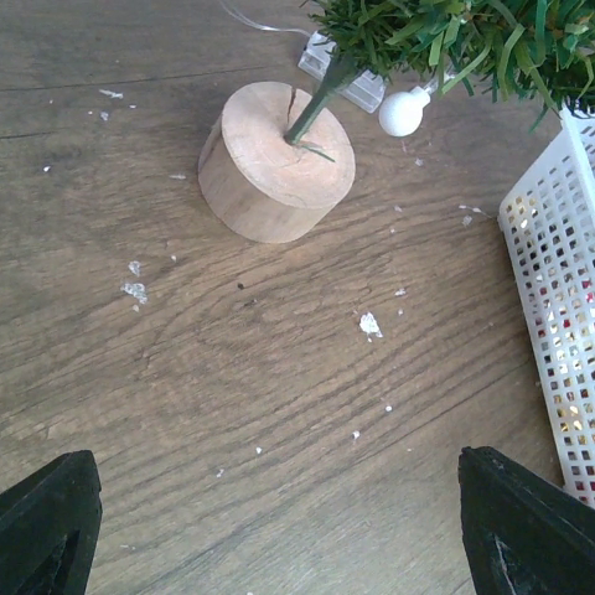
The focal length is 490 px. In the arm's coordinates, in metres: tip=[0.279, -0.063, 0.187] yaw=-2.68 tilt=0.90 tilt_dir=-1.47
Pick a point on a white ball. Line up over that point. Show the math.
White ball: at (401, 114)
Spot straight below the gripper: (137, 493)
Offset right in the picture ≈ 0.054 m
Offset up in the picture ≈ 0.123 m
Picture right, in the arm's axes = (cos(yaw), sin(yaw)) = (cos(-2.68), sin(-2.68)) = (-0.895, -0.445)
Picture up, in the arm's axes = (-sin(yaw), cos(yaw)) = (0.445, -0.895)
Move = offset right · picture right + offset up · picture up = 0.054 · (-0.895, -0.445) + 0.123 · (0.445, -0.895) = (0.006, -0.134) m
Goal = tip + move = (0.279, -0.063) + (0.006, -0.134) = (0.285, -0.197) m
Distance to move = √(0.006² + (-0.134)²) = 0.134 m
Lined up to begin with (within 0.02 m)? 0.134 ≥ 0.02, so no
